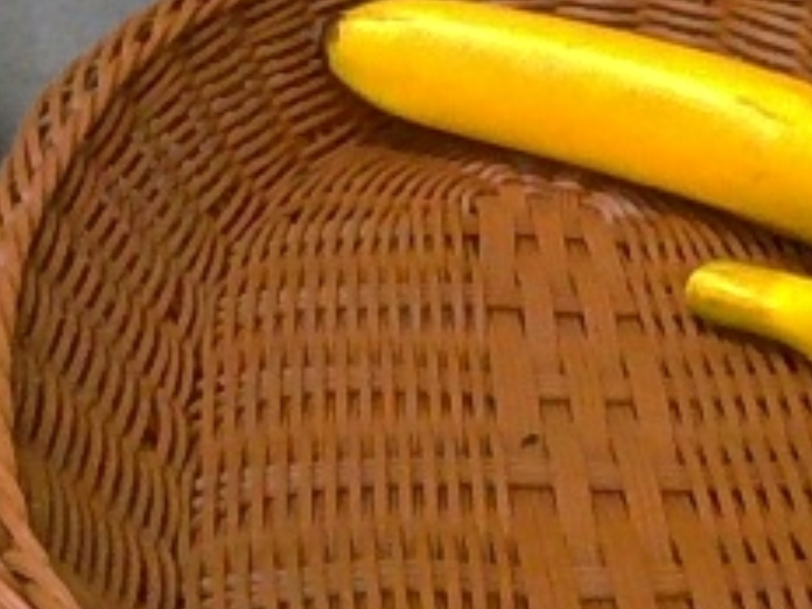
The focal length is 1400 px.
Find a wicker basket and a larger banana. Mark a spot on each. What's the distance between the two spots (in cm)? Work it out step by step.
Wicker basket: pixel (407, 568), depth ≈ 27.9 cm
Larger banana: pixel (719, 131), depth ≈ 36.1 cm
Gap across the image ≈ 12.4 cm
Depth gap = 36.1 − 27.9 = 8.2 cm
Straight-line distance = √(gap across the image² + depth gap²) = √(12.4² + 8.2²) = 14.9 cm
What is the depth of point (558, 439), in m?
0.31
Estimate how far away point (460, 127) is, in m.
0.40
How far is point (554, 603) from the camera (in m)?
0.27
